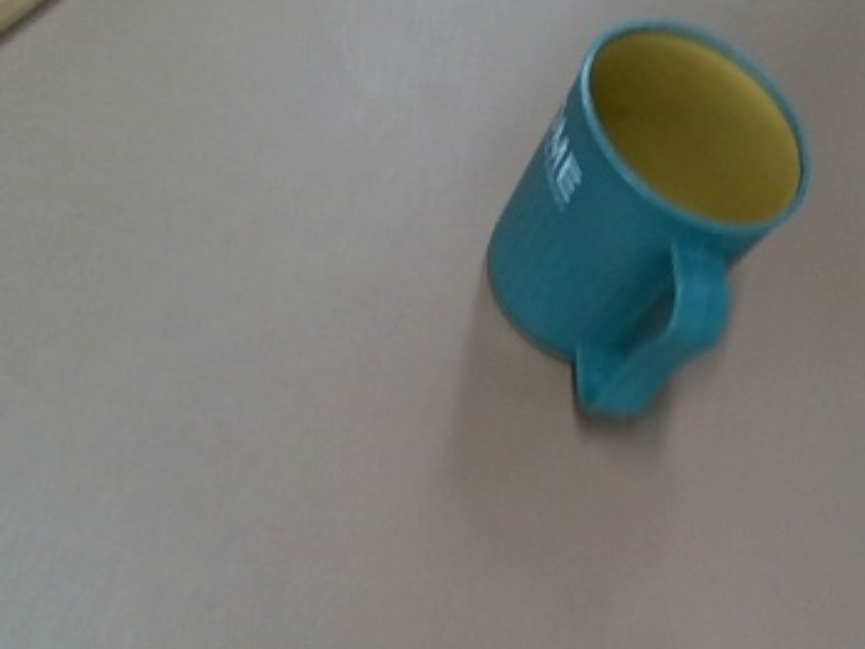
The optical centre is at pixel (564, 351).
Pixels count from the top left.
Estimate the camera-relative 3D coordinates of the teal-blue cup. Units: millimetres. Axes: x right, y down, z forward. Answer: [38, -66, 346]
pos of the handle relative to cam, x right, y down, z forward, in millimetres Answer: [18, 9, 318]
